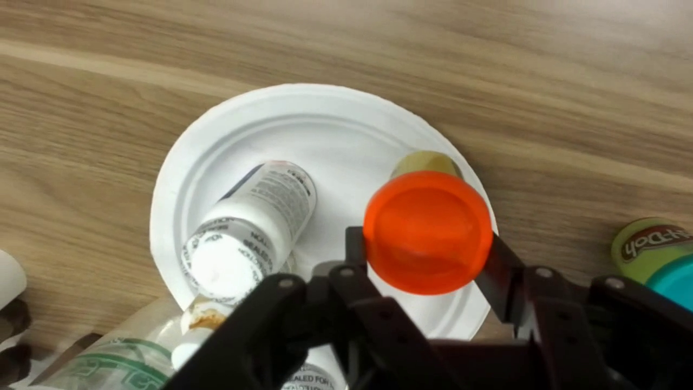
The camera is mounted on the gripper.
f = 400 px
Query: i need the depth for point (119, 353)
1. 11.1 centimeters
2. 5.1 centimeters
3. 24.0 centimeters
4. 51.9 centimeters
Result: 3
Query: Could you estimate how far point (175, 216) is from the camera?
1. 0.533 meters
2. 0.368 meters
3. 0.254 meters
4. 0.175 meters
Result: 3
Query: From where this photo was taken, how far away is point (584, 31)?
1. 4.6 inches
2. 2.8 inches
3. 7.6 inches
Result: 3
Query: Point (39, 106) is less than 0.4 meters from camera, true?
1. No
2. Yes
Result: 2
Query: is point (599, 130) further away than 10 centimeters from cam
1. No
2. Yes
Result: 2
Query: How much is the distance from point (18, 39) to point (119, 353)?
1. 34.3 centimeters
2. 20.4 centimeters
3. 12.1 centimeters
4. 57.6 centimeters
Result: 2
